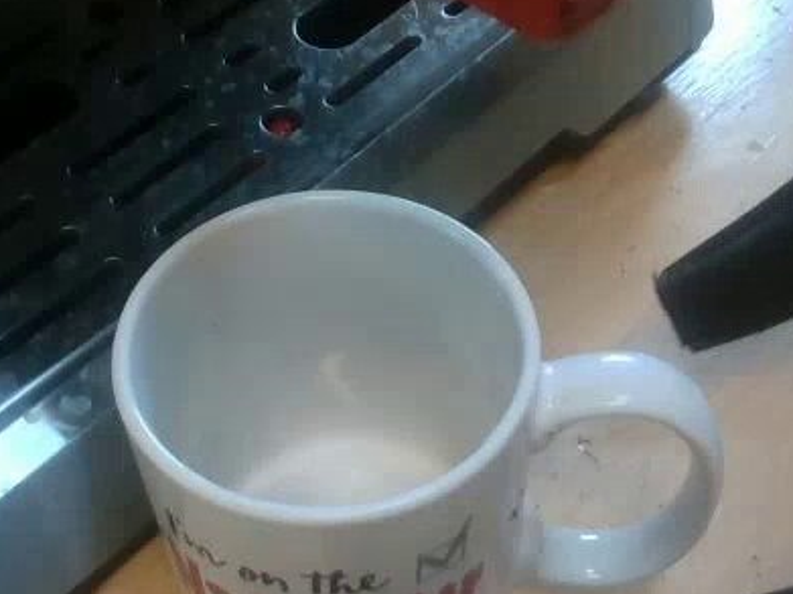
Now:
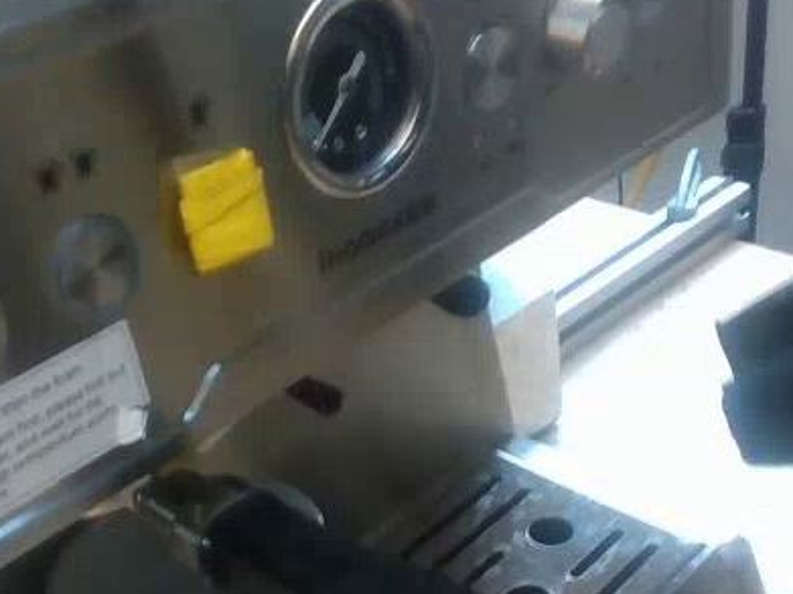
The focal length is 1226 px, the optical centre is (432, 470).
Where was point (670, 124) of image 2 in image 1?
out of view
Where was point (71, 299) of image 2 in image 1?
out of view
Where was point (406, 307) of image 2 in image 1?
out of view
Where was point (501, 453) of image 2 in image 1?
out of view
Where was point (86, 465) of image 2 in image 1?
out of view
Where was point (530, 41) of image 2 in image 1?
out of view
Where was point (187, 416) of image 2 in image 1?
out of view
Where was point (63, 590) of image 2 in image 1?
out of view
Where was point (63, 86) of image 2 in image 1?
out of view
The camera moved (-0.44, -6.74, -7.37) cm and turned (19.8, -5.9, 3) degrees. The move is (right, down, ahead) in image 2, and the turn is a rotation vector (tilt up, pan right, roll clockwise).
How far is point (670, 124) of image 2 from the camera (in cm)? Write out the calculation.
Same point in image 1: out of view, so can't triangulate
Depth by eye ≈ 36.6 cm
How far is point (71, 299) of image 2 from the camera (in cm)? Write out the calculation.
Same point in image 1: out of view, so can't triangulate
Depth by eye ≈ 23.1 cm
